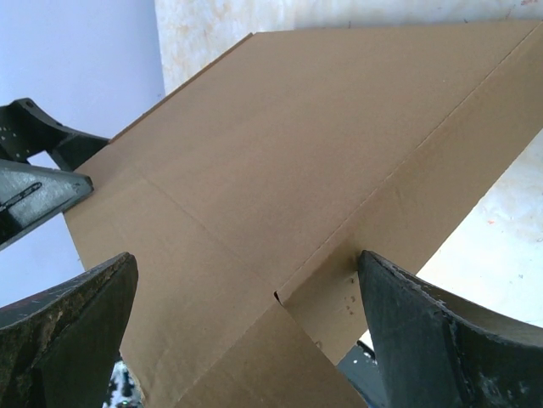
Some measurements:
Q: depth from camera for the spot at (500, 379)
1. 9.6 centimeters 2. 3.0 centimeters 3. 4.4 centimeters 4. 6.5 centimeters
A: 4. 6.5 centimeters
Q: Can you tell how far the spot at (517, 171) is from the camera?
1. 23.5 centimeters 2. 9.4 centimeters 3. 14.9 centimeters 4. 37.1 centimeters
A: 1. 23.5 centimeters
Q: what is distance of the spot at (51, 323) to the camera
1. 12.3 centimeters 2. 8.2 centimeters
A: 2. 8.2 centimeters
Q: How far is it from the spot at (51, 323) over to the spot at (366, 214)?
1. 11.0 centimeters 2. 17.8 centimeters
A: 1. 11.0 centimeters
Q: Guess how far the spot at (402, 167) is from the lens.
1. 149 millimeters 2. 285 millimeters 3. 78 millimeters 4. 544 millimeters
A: 1. 149 millimeters
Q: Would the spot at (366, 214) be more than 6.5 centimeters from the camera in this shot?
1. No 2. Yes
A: 2. Yes
